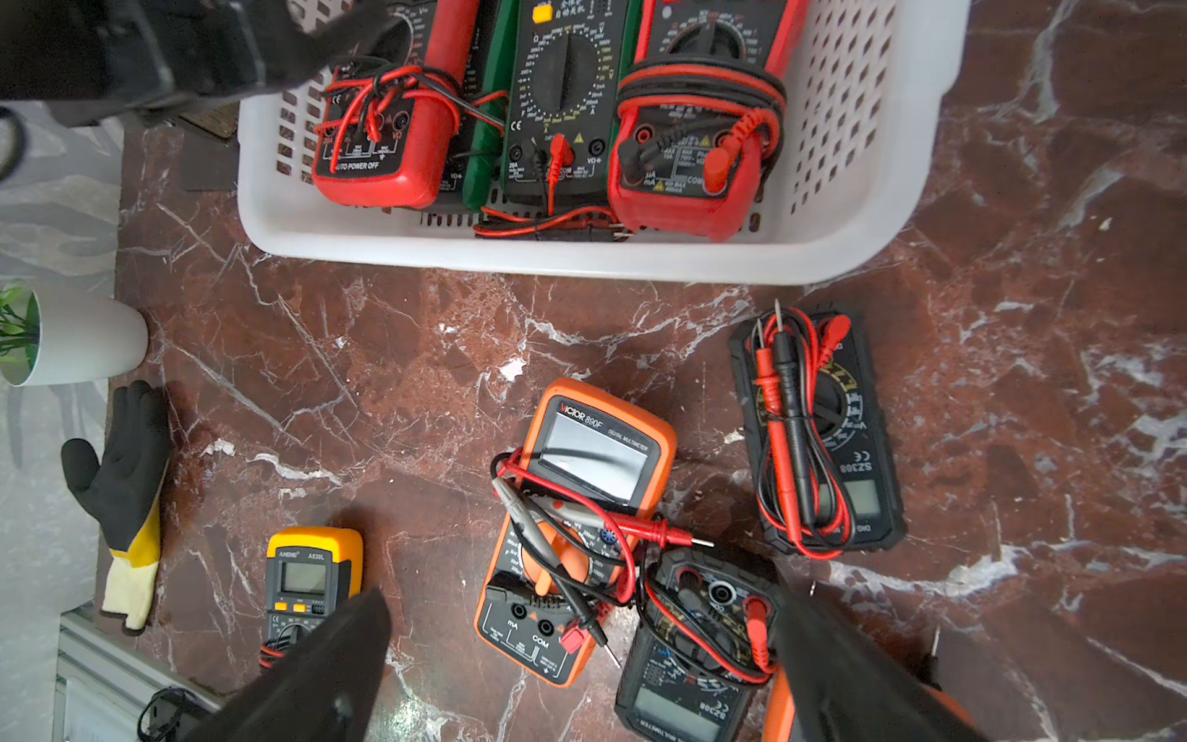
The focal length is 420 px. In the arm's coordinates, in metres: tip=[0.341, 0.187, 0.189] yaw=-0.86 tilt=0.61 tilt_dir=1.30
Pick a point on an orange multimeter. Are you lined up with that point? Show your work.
Orange multimeter: pixel (599, 449)
Spot straight below the gripper: (684, 469)
Offset right in the picture: about -0.040 m
Offset up in the picture: about 0.016 m
Picture right, in the arm's axes = (cos(yaw), sin(yaw)) = (cos(-0.86), sin(-0.86)) = (0.652, -0.758)
Picture up, in the arm's axes = (-sin(yaw), cos(yaw)) = (0.758, 0.652)
Move = offset right * picture right + offset up * picture up = -0.040 * (0.652, -0.758) + 0.016 * (0.758, 0.652) = (-0.014, 0.041) m
Goal = tip + move = (0.341, 0.187) + (-0.014, 0.041) = (0.327, 0.228) m
Distance to move = sqrt((-0.014)^2 + 0.041^2) = 0.043 m
Lined up (within 0.02 m)? 0.043 >= 0.02, so no
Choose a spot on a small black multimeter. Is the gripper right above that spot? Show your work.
Small black multimeter: pixel (674, 702)
Spot straight below the gripper: (684, 469)
Offset right in the picture: about -0.001 m
Offset up in the picture: about -0.114 m
Picture right, in the arm's axes = (cos(yaw), sin(yaw)) = (cos(-0.86), sin(-0.86)) = (0.652, -0.758)
Picture up, in the arm's axes = (-sin(yaw), cos(yaw)) = (0.758, 0.652)
Move = offset right * picture right + offset up * picture up = -0.001 * (0.652, -0.758) + (-0.114) * (0.758, 0.652) = (-0.087, -0.074) m
Goal = tip + move = (0.341, 0.187) + (-0.087, -0.074) = (0.254, 0.113) m
Distance to move = sqrt((-0.087)^2 + (-0.074)^2) = 0.114 m
Lined up (within 0.02 m)? 0.114 >= 0.02, so no
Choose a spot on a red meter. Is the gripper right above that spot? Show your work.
Red meter: pixel (702, 96)
Spot straight below the gripper: (684, 469)
Offset right in the picture: about 0.017 m
Offset up in the picture: about 0.175 m
Picture right, in the arm's axes = (cos(yaw), sin(yaw)) = (cos(-0.86), sin(-0.86)) = (0.652, -0.758)
Picture up, in the arm's axes = (-sin(yaw), cos(yaw)) = (0.758, 0.652)
Move = offset right * picture right + offset up * picture up = 0.017 * (0.652, -0.758) + 0.175 * (0.758, 0.652) = (0.144, 0.101) m
Goal = tip + move = (0.341, 0.187) + (0.144, 0.101) = (0.485, 0.288) m
Distance to move = sqrt(0.144^2 + 0.101^2) = 0.176 m
Lined up (within 0.02 m)? 0.176 >= 0.02, so no
